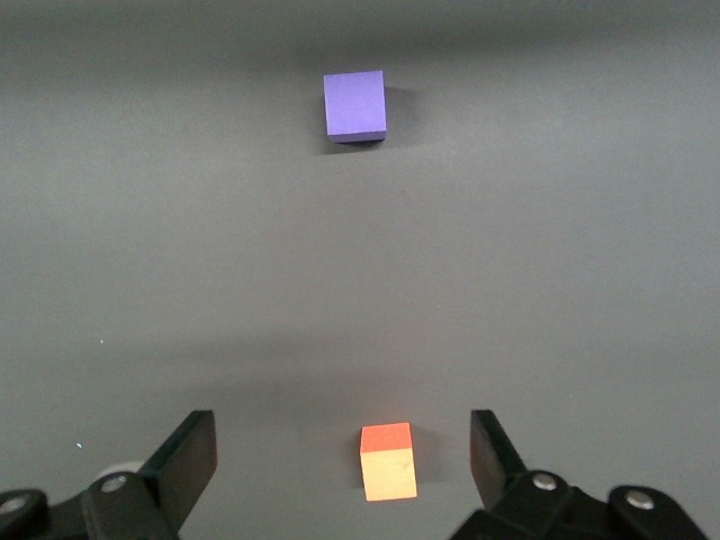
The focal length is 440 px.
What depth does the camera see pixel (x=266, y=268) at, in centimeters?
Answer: 53.3 centimeters
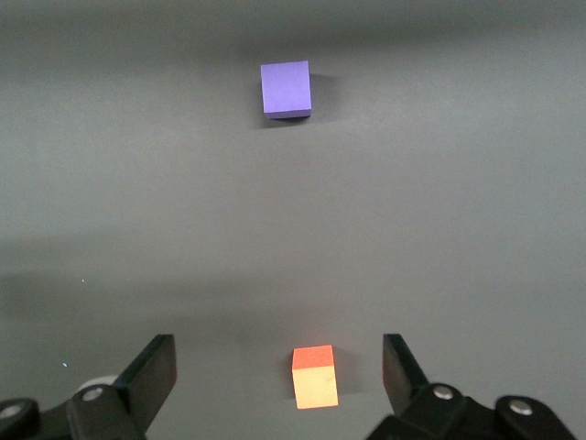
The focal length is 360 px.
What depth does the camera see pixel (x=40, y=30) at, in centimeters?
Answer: 50.6 centimeters
